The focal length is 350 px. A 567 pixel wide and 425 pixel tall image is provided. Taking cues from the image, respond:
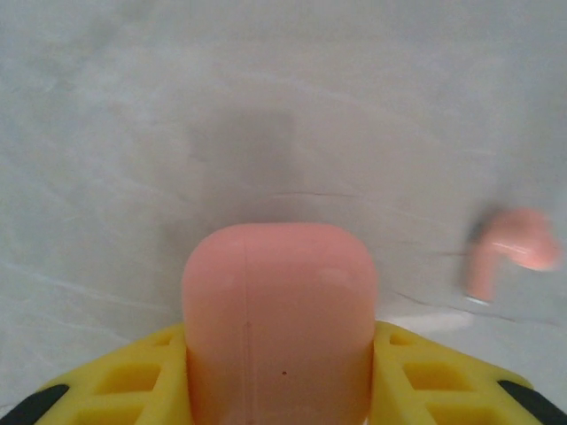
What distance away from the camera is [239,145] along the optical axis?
0.327ft

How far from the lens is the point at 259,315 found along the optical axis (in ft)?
0.23

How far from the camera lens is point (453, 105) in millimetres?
104

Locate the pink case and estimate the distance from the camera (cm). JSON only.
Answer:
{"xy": [279, 328], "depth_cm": 7.0}

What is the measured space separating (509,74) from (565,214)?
50mm

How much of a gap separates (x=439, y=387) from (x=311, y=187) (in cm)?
6.0

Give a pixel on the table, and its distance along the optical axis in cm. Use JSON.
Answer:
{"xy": [267, 105], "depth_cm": 9.9}

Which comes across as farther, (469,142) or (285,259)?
(469,142)

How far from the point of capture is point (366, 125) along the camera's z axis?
0.336 feet

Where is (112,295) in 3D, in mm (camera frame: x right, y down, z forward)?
(-50, 24, 103)

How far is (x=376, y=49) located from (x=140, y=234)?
86 mm

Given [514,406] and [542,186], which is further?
[542,186]

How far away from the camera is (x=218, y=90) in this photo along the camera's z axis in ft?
0.32

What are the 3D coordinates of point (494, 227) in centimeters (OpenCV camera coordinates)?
(6.7, 0.4, 10.6)

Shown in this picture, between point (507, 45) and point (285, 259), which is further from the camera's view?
point (507, 45)

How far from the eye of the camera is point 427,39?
0.328 ft

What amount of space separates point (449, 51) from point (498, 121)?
0.087 feet

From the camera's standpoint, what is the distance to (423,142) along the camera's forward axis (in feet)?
0.34

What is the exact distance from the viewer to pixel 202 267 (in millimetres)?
70
